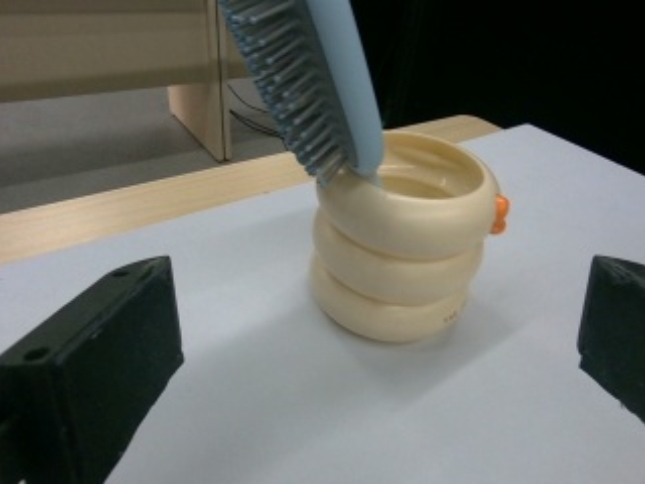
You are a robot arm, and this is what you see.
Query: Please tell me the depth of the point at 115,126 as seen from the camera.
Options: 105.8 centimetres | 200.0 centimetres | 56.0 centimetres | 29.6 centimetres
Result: 200.0 centimetres
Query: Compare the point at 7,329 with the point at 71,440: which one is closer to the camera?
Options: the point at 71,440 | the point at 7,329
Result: the point at 71,440
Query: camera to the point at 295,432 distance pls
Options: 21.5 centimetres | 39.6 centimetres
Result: 21.5 centimetres
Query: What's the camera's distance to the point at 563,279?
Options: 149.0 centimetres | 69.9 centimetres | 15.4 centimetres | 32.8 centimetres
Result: 32.8 centimetres
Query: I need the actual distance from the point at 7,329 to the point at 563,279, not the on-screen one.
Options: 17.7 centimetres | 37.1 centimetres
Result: 37.1 centimetres
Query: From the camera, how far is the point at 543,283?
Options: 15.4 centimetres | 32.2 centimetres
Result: 32.2 centimetres
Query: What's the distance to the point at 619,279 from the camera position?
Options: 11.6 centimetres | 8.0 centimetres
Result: 8.0 centimetres
